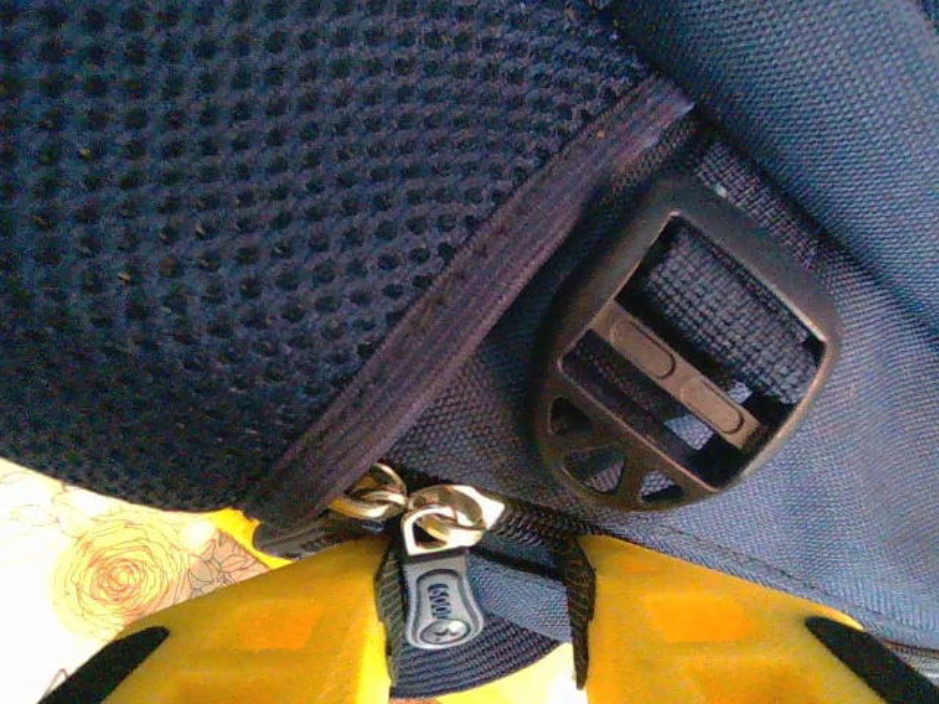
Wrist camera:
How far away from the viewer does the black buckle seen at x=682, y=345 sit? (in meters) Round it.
Roughly 0.07 m.
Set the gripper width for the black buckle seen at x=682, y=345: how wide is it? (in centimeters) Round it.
I'd estimate 4 cm.
